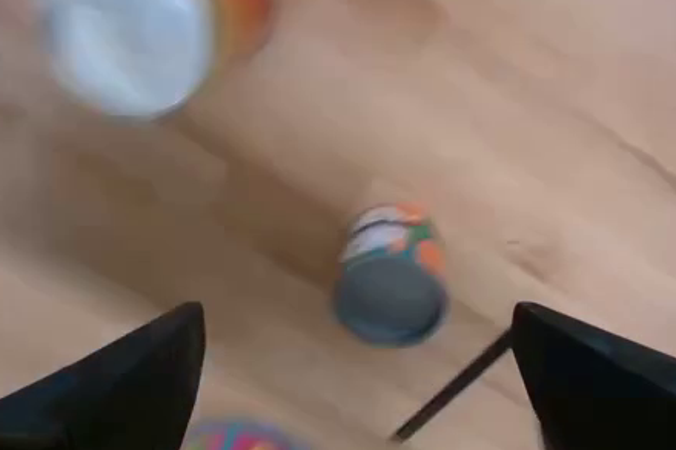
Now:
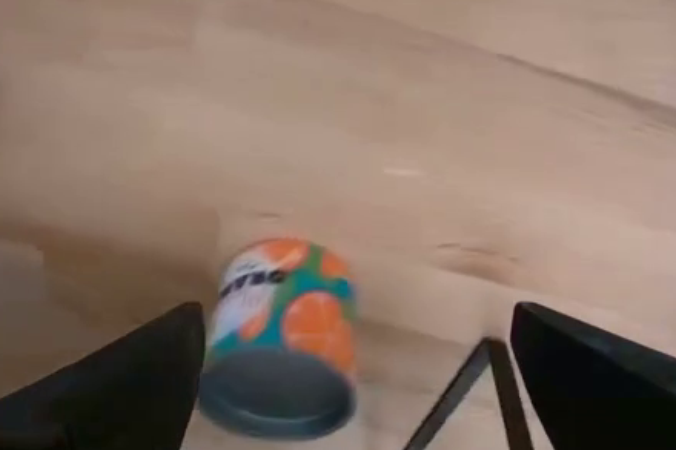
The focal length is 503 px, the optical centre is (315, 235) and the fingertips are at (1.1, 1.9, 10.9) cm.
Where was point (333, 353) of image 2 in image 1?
[440, 278]
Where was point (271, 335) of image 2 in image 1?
[408, 253]
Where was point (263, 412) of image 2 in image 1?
[371, 319]
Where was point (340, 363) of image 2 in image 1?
[443, 285]
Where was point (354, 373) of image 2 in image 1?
[449, 297]
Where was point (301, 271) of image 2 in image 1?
[423, 226]
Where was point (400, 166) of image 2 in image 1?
[507, 175]
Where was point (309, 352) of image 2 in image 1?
[431, 270]
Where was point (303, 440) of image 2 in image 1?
[388, 347]
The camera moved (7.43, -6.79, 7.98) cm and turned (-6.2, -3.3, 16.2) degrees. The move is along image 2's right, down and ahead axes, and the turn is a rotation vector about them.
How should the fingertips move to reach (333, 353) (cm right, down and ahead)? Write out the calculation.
Same point in image 1: (440, 278)
Lens distortion: small
Corrected for the turn = (440, 278) rotated by (6.2, 3.3, -16.2) degrees = (470, 183)
Parallax in y = 183 - 353 = -170 px
Pixels from centre = 183 - 235 = -52 px
Depth = (focal length * move down - pixels from centre * move ahead) / parallax = (503 * (-6.79) - (-52) * 7.98) / (-170) = (-3415.37 - (-414.96)) / (-170) = -3000.41 / (-170) = 17.6 cm
Right of the camera = (x - centre x) * depth / focal length = (333 - 315) * 17.6 / 503 = 0.6 cm
Down from the camera = (y - centre y) * depth / focal length = (353 - 235) * 17.6 / 503 = 4.1 cm
From the fingertips = (right, down, depth) - fingertips = (0.6, 4.1, 17.6) - (1.1, 1.9, 10.9) = (-0.5, 2.2, 6.7) cm
Between the fingers? no
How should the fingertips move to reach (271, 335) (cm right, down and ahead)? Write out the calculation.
Same point in image 1: (408, 253)
Lens distortion: small
Corrected for the turn = (408, 253) rotated by (6.2, 3.3, -16.2) degrees = (432, 168)
Parallax in y = 168 - 335 = -167 px
Pixels from centre = 168 - 235 = -67 px
Depth = (focal length * move down - pixels from centre * move ahead) / parallax = (503 * (-6.79) - (-67) * 7.98) / (-167) = (-3415.37 - (-534.66)) / (-167) = -2880.71 / (-167) = 17.2 cm
Right of the camera = (x - centre x) * depth / focal length = (271 - 315) * 17.2 / 503 = -1.5 cm
Down from the camera = (y - centre y) * depth / focal length = (335 - 235) * 17.2 / 503 = 3.4 cm
From the fingertips = (right, down, depth) - fingertips = (-1.5, 3.4, 17.2) - (1.1, 1.9, 10.9) = (-2.6, 1.5, 6.3) cm
Between the fingers? no
